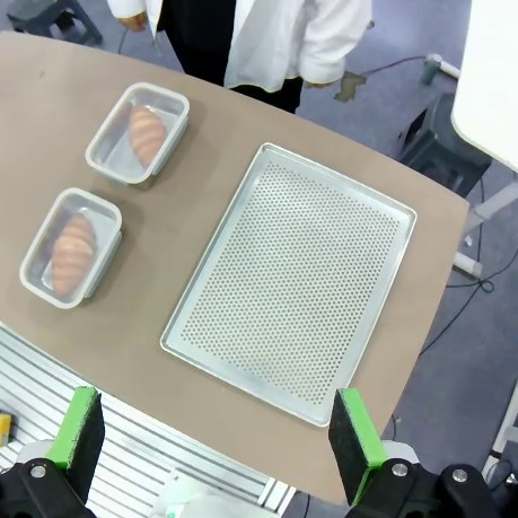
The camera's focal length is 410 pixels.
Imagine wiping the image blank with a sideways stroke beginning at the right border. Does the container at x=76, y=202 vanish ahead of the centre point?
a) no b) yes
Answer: a) no
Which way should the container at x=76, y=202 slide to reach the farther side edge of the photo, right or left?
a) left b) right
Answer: b) right
